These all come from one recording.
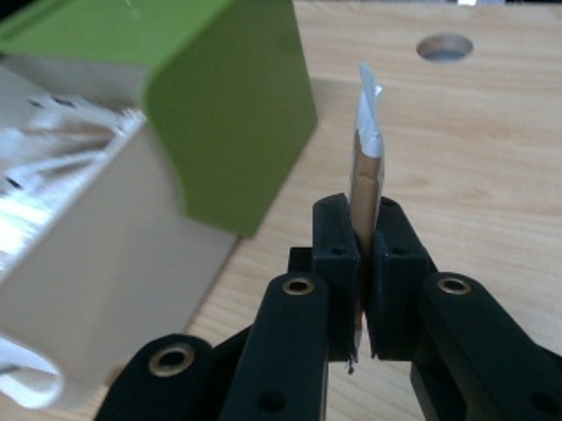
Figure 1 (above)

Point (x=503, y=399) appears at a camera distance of 4.5 cm.
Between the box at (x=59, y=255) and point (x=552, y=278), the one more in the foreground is the box at (x=59, y=255).
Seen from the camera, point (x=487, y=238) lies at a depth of 21.4 cm.
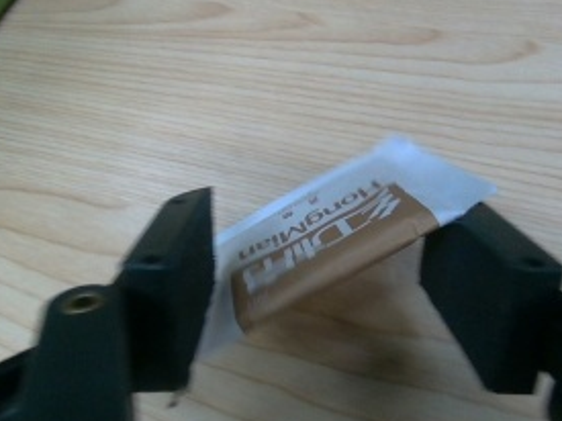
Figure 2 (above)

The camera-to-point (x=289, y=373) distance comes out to 11.3 cm.
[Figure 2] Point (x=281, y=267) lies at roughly 8.9 cm from the camera.
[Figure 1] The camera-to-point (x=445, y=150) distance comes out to 26.2 cm.
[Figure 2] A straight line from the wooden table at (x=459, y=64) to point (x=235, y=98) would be 7.9 cm long.
